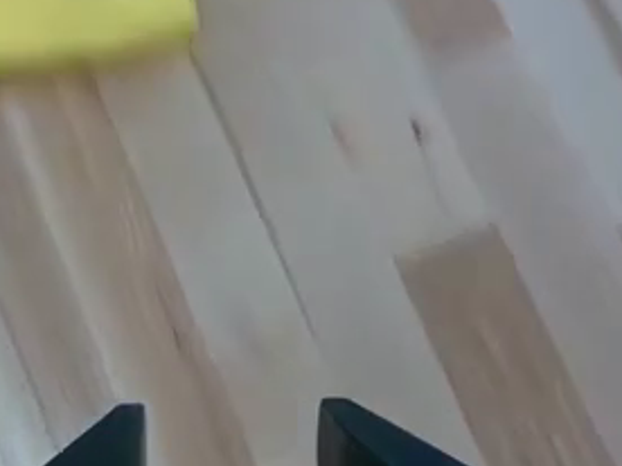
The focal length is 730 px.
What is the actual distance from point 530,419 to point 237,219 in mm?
147

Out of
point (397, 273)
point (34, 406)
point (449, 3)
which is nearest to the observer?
point (34, 406)

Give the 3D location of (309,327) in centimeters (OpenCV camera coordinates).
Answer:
(-0.1, 4.1, 31.6)

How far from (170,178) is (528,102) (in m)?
0.159

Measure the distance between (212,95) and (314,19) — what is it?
0.189 ft

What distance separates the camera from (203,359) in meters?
0.308

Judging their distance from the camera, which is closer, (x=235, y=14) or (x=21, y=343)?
(x=21, y=343)

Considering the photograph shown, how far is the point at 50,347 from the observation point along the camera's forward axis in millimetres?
301

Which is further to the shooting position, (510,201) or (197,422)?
(510,201)

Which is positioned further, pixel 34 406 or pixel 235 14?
pixel 235 14

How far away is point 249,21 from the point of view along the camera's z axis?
344 mm

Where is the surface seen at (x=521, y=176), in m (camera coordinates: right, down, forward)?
(0.087, -0.023, 0.341)

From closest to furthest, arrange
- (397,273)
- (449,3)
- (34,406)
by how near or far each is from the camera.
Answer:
(34,406)
(397,273)
(449,3)

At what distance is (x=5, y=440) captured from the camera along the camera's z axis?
29.0 cm

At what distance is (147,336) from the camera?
307 millimetres

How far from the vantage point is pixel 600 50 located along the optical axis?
35.8cm

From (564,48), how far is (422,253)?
11.1cm

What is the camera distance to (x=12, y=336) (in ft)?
0.984

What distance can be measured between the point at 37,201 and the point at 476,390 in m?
0.206

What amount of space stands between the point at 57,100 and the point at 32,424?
0.148 meters

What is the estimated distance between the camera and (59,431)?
0.963ft

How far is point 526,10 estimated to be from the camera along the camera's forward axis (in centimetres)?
35.8

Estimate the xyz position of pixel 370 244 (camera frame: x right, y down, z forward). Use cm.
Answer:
(2.4, 0.5, 32.7)
